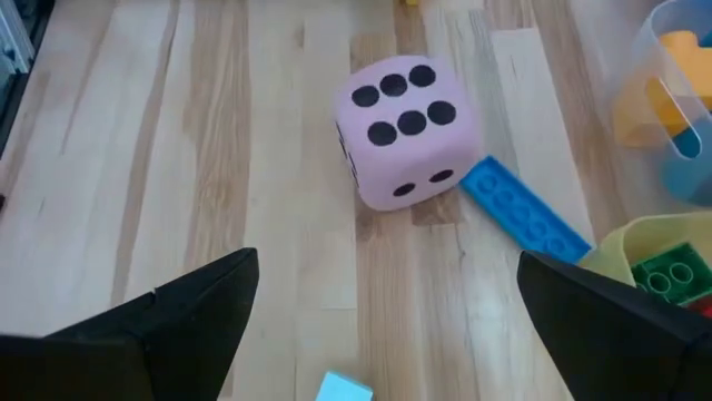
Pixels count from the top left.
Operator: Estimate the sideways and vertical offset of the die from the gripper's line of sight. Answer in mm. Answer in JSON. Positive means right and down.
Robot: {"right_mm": 18, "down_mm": -20}
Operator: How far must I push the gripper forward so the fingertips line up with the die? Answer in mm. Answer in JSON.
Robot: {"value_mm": 123}
